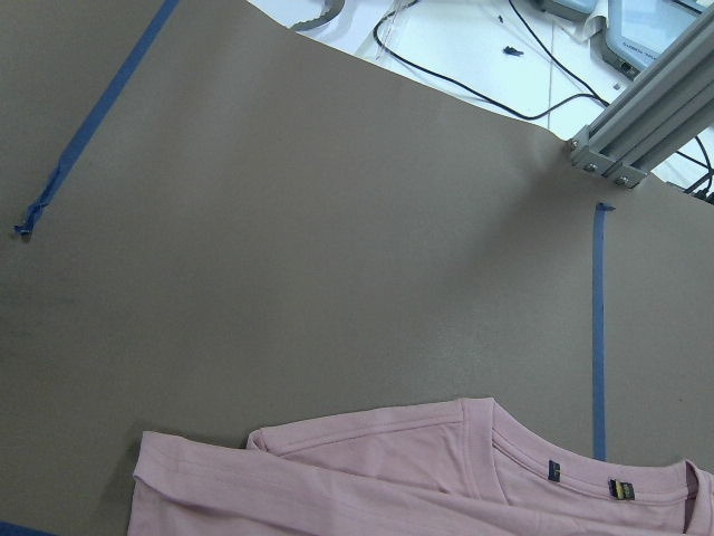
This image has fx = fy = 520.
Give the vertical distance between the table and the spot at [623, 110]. 6.8 centimetres
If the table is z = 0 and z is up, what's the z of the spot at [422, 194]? 0.0 centimetres
